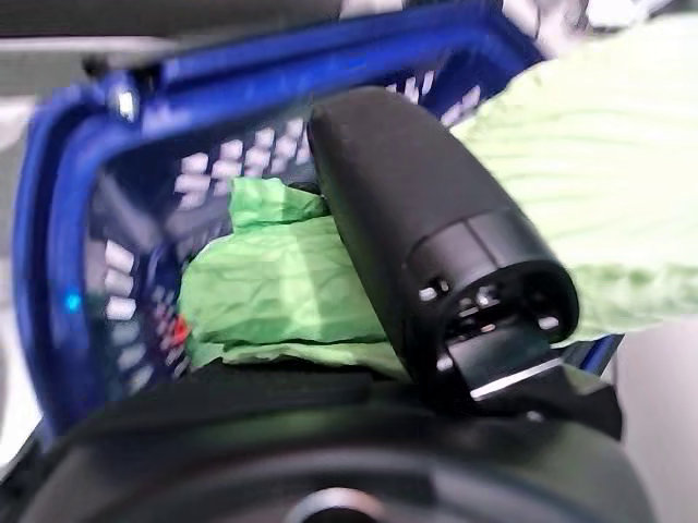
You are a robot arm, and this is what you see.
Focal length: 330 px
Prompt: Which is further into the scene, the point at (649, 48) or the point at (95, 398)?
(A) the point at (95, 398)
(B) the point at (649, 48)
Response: A

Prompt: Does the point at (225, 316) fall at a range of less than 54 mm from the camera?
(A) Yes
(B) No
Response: B

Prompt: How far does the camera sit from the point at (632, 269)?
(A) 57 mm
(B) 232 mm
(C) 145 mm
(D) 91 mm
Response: D

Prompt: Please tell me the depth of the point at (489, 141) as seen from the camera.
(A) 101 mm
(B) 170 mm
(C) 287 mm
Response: A

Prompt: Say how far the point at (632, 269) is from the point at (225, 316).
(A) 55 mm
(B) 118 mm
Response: B

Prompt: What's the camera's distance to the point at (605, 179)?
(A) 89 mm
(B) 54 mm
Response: A

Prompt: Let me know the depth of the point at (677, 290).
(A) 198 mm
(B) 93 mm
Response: B

